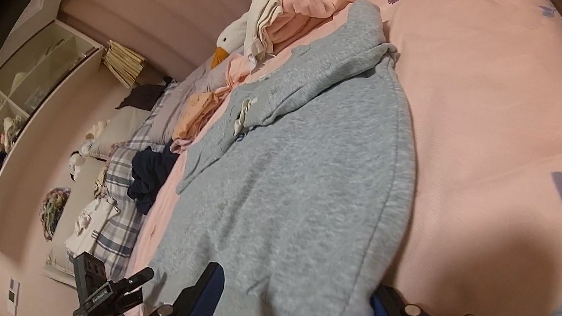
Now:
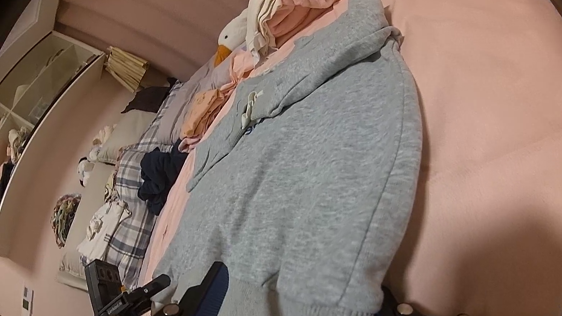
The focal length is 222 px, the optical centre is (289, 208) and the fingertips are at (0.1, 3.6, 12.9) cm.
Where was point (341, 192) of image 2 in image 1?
[329, 208]
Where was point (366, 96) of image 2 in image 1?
[357, 112]
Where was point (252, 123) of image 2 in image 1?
[245, 130]
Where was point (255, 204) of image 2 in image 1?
[243, 213]
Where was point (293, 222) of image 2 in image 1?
[279, 232]
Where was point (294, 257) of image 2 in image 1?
[283, 269]
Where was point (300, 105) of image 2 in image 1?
[293, 116]
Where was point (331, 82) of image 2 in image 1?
[324, 95]
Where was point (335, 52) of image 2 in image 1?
[331, 66]
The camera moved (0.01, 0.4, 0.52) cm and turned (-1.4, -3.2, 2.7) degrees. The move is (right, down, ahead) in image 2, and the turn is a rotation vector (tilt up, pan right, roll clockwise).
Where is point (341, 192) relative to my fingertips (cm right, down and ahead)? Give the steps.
Match in image 1: (329, 208)
Lens distortion: small
Corrected for the turn = (329, 208) rotated by (1.4, 3.2, -2.7) degrees = (342, 200)
Shift in y = 200 - 192 = 8 px, too small to triangulate
Depth by eye ~ 11.8 cm
Right of the camera = (x - centre x) * depth / focal length = (341 - 289) * 11.8 / 222 = 2.8 cm
Down from the camera = (y - centre y) * depth / focal length = (192 - 208) * 11.8 / 222 = -0.9 cm
From the fingertips = (right, down, depth) - fingertips = (2.8, -0.9, 11.8) - (0.1, 3.6, 12.9) = (2.7, -4.5, -1.1) cm
If I closed now, would that point be between the fingertips? no
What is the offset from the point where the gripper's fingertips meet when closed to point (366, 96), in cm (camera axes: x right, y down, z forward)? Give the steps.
Match in image 1: (357, 112)
Lens distortion: too large to triangulate
Depth by eye ~ 14.4 cm
Right of the camera ~ 5.8 cm
Down from the camera ~ -8.4 cm
From the fingertips = (right, down, depth) - fingertips = (5.8, -8.4, 14.4) - (0.1, 3.6, 12.9) = (5.7, -12.0, 1.5) cm
If I closed now, would that point be between the fingertips? no
